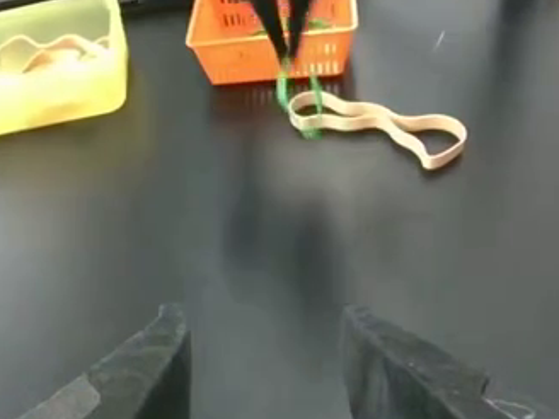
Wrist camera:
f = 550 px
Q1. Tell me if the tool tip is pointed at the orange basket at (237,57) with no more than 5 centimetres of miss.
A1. Yep

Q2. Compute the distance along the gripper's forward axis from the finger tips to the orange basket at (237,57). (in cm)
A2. 43.9

